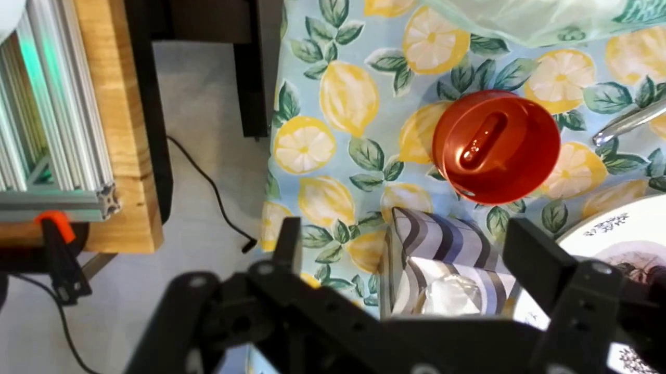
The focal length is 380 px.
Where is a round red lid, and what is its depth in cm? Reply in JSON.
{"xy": [526, 150], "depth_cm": 44.0}
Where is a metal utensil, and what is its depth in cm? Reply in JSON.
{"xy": [631, 121], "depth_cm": 44.4}
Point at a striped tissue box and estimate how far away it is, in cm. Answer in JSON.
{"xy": [442, 239], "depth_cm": 42.4}
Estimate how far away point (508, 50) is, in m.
0.428
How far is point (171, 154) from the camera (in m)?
1.278
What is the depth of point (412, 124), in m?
0.461
